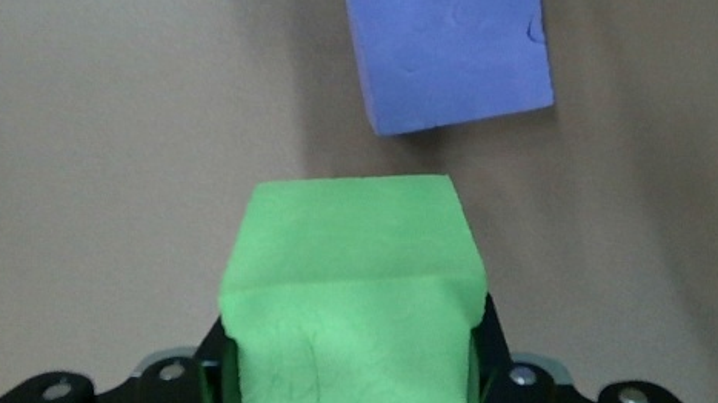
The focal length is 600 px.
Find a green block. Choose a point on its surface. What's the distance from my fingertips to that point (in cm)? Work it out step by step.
Where the fingertips would meet: at (362, 339), depth ≈ 16.4 cm
Green block: at (355, 283), depth ≈ 12.7 cm
Ahead = object depth - fingertip depth = 12.7 - 16.4 = -3.7 cm
Right of the fingertips ≈ 0.1 cm
Down from the fingertips ≈ -2.6 cm
Straight-line distance = √(ahead² + right² + down²) = √((-3.7)² + 0.1² + (-2.6)²) = 4.5 cm
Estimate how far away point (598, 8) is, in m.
0.244
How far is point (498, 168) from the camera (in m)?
0.249
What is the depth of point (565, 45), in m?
0.245
